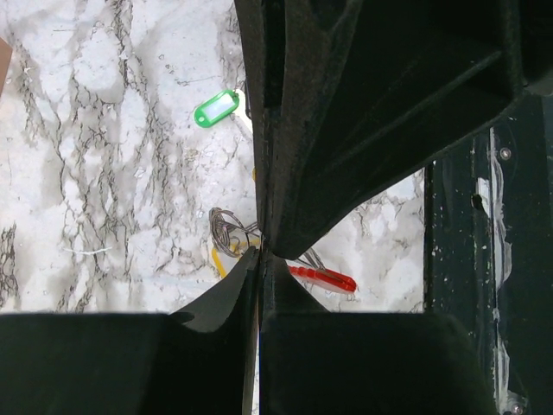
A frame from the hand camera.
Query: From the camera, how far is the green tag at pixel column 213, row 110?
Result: 32.6cm
